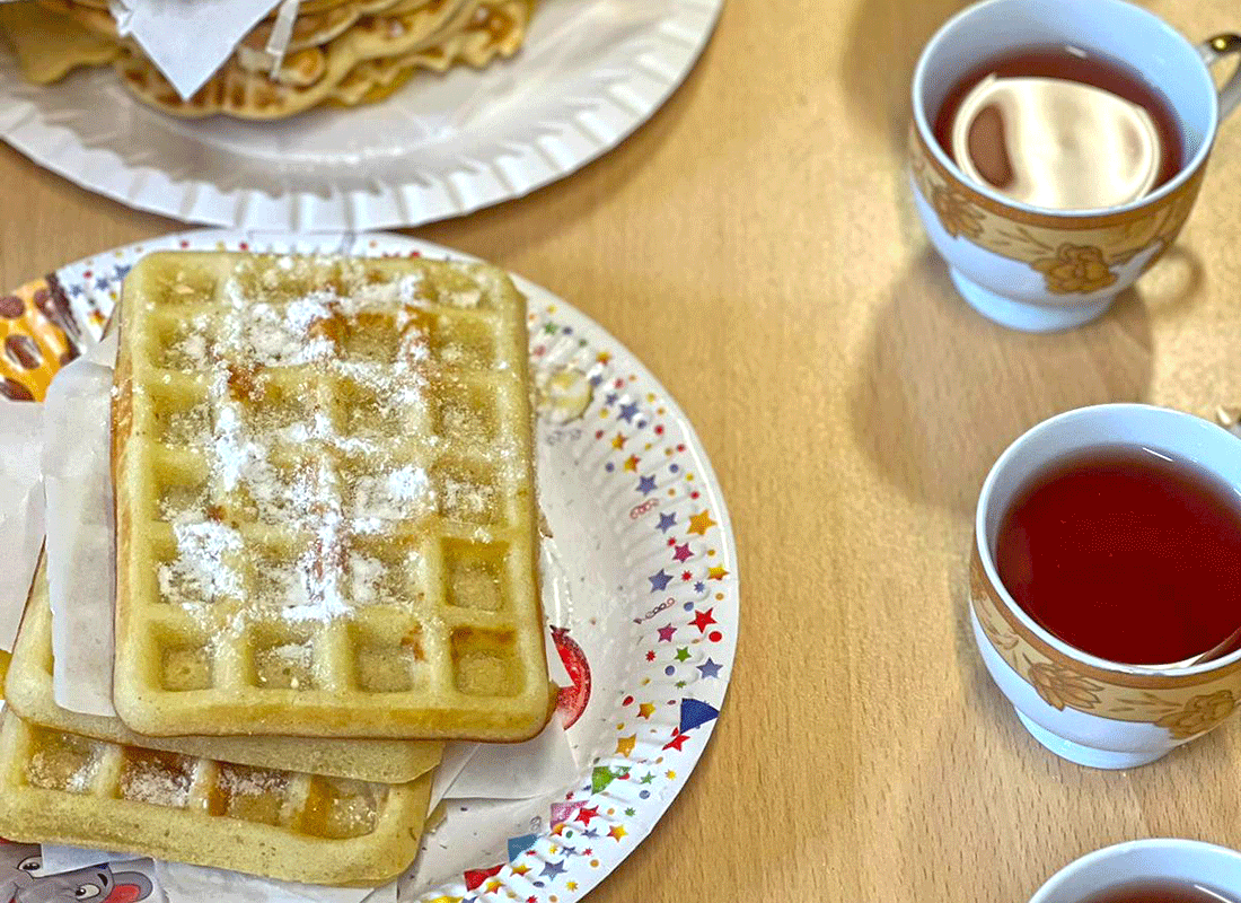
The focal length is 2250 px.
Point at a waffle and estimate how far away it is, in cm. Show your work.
Position in the image: (325, 502)
Edge pixels: (281, 260), (370, 733)
Apparent size = √((370 - 281)² + (733 - 260)²) = 481 px
Physical size ≈ 14.5 cm
Depth = focal length · physical size / apparent size = 2250 · 14.5 / 481 = 67.8 cm
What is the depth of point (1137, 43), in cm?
78.5
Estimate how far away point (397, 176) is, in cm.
83.8
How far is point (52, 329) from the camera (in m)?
0.765
